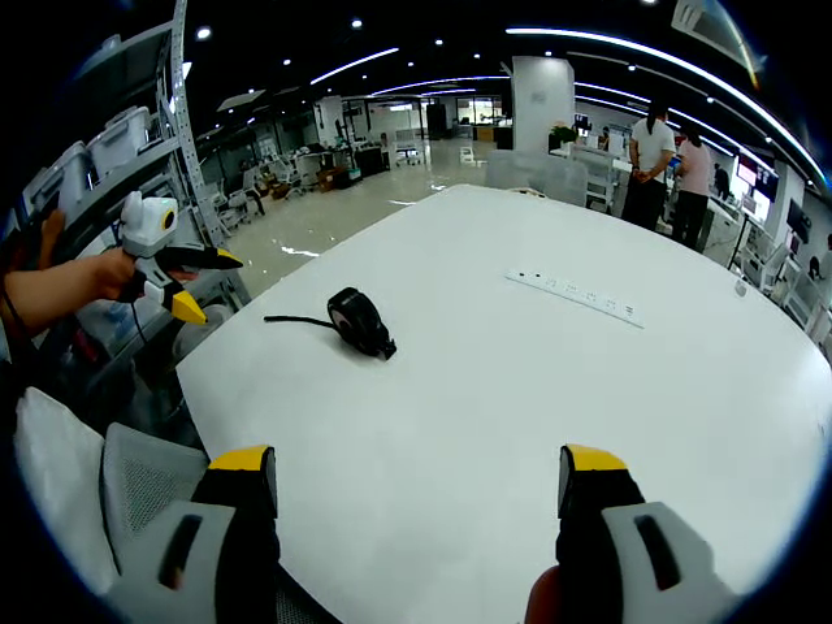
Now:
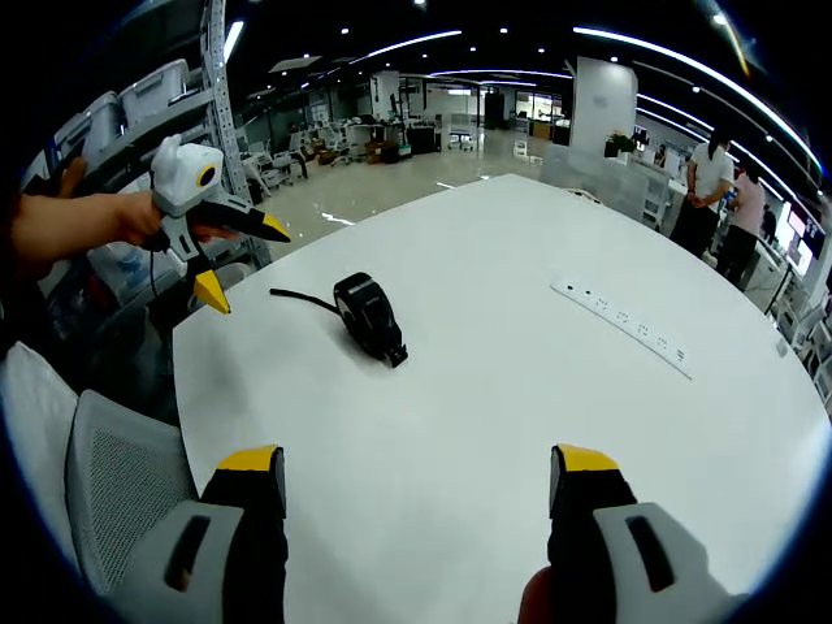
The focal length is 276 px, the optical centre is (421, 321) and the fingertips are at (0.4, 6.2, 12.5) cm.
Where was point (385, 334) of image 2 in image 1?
[376, 334]
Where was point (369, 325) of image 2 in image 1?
[364, 328]
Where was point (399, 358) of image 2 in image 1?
[390, 351]
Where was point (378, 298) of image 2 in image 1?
[367, 305]
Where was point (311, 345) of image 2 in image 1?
[312, 356]
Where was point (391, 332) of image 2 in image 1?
[381, 331]
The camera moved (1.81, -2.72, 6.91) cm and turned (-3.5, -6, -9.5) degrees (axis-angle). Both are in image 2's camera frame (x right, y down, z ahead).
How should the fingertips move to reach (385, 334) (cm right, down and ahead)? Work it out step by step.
Match in image 1: (376, 334)
Lens distortion: small
Without the rotation = (376, 334) rotated by (3.5, 6, 9.5) degrees = (405, 312)
Parallax in y = 312 − 334 = -22 px
Pixels from centre = 312 − 321 = -9 px
Depth = (focal length × move down − pixels from centre × move ahead) / parallax = (276 × (-2.72) − (-9) × 6.91) / (-22) = (-750.72 − (-62.19)) / (-22) = -688.53 / (-22) = 31.3 cm
Right of the camera = (x − centre x) × depth / focal length = (385 − 421) × 31.3 / 276 = -4.1 cm
Down from the camera = (y − centre y) × depth / focal length = (334 − 321) × 31.3 / 276 = 1.5 cm
Offset = (right, down, depth) − fingertips = (-4.1, 1.5, 31.3) − (0.4, 6.2, 12.5) = (-4.5, -4.7, 18.8) cm
Would the fingertips close on that exact spot? no
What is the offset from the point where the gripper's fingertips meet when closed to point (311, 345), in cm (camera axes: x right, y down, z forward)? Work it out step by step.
Match in image 1: (312, 356)
Lens distortion: small
Without the rotation = (312, 356) rotated by (3.5, 6, 9.5) degrees = (342, 323)
Parallax in x = 342 − 311 = 31 px
Pixels from centre = 342 − 421 = -79 px
Depth = (focal length × move right − pixels from centre × move ahead) / parallax = (276 × 1.81 − (-79) × 6.91) / 31 = (499.56 − (-545.89)) / 31 = 1045.45 / 31 = 33.7 cm
Right of the camera ≈ -14.3 cm
Down from the camera ≈ 3.1 cm
Offset = (right, down, depth) − fingertips = (-14.3, 3.1, 33.7) − (0.4, 6.2, 12.5) = (-14.7, -3.1, 21.2) cm
Would the fingertips close on that exact spot? no
